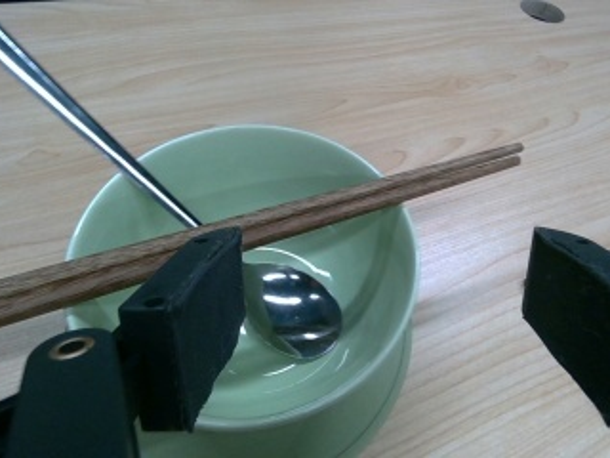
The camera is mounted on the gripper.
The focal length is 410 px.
- the depth at the pale green ceramic bowl @ (x=374, y=237)? (Unit: centimeters) Leave out the unit.
= 17.8
- Compared with the spot at (x=589, y=336), is the spot at (x=250, y=325) closer to the camera? Yes or no?
= no
- How far does the polished metal spoon @ (x=294, y=310) lie from the point of view of this shot? (Unit: centimeters) Leave out the unit.
= 17.4
- what depth is the spot at (x=233, y=174) at
(Unit: centimeters) Leave out the unit.
= 19.0
- how far the pale green ceramic bowl @ (x=374, y=237) from the polished metal spoon @ (x=294, y=310)
(Unit: centimeters) Leave out the unit.
= 4.6
- Please compute the straight-line distance between the spot at (x=61, y=235) and the spot at (x=250, y=325). (Unit: centimeters) Leave out the unit.
= 11.6
- I want to know how far the spot at (x=469, y=266) is from the camera. (Unit: centimeters) Leave out the unit.
= 22.9
